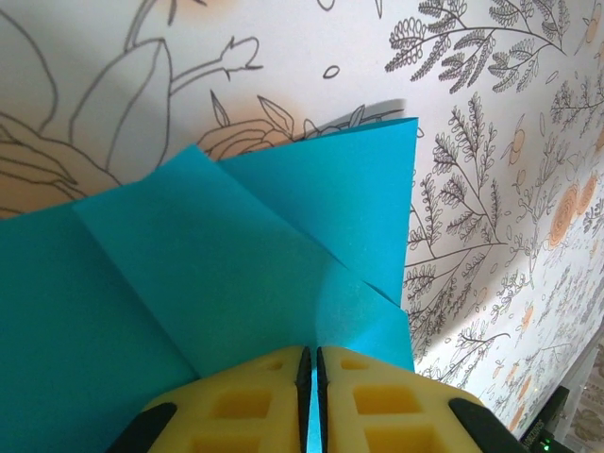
(1) The spot at (268, 18) — depth? Answer in millimetres.
Solution: 61
(2) The spot at (304, 295) — depth? Answer in millimetres.
Solution: 84
(3) The spot at (432, 60) — depth? Answer in millimetres.
Solution: 92
(4) The spot at (125, 417) — depth? Answer in millimetres.
Solution: 65
